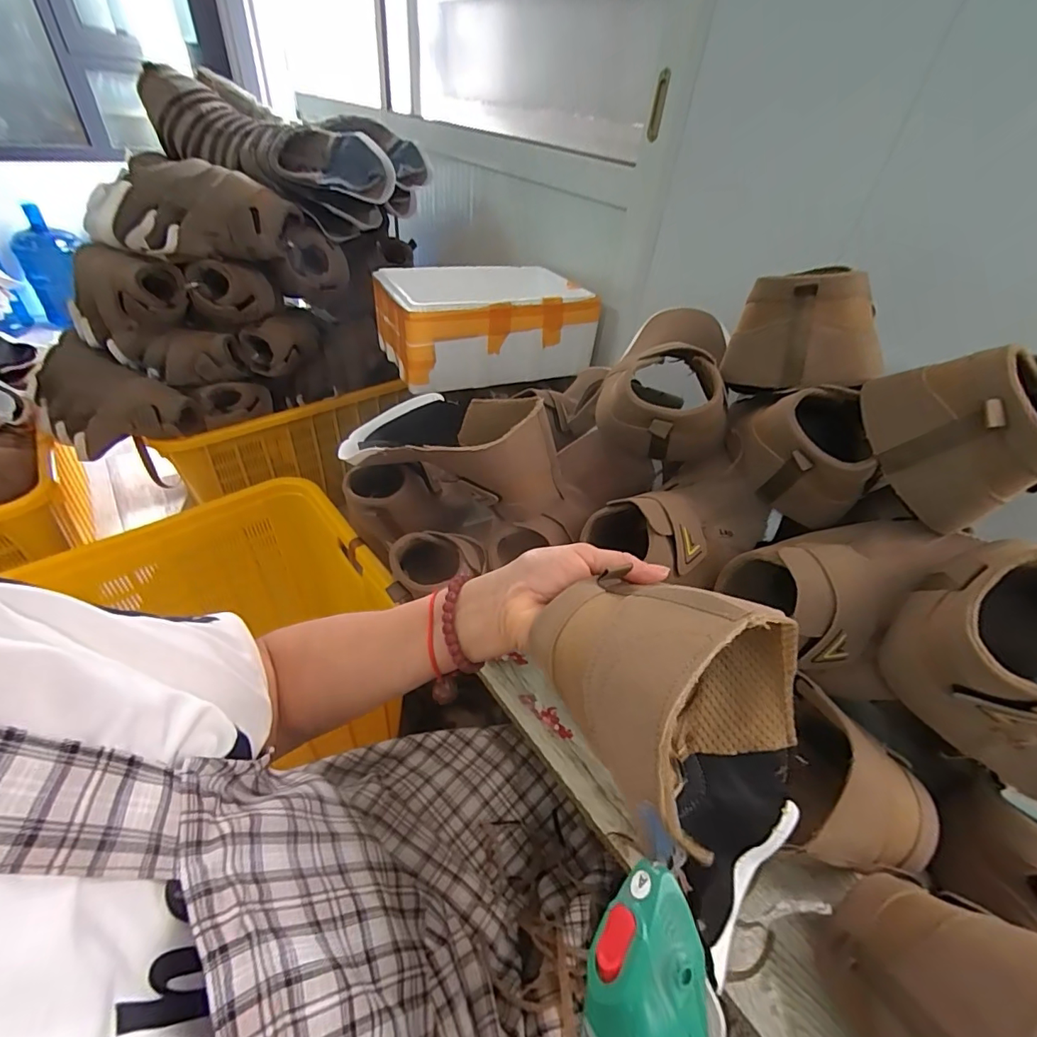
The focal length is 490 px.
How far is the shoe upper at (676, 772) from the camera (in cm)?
29.5
